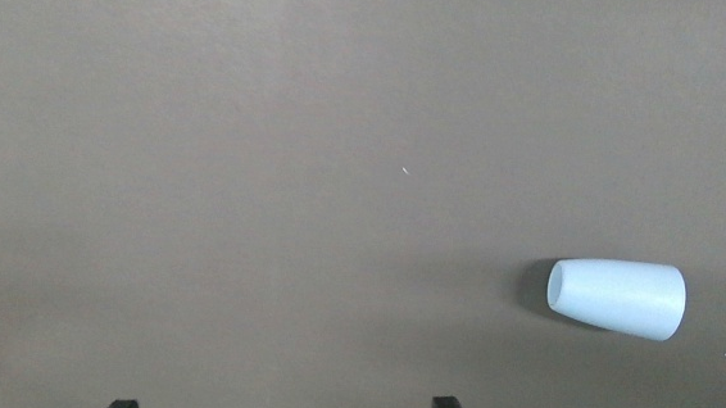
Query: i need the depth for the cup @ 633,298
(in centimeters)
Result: 47.4 cm.
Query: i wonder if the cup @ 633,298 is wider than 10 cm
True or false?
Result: False.
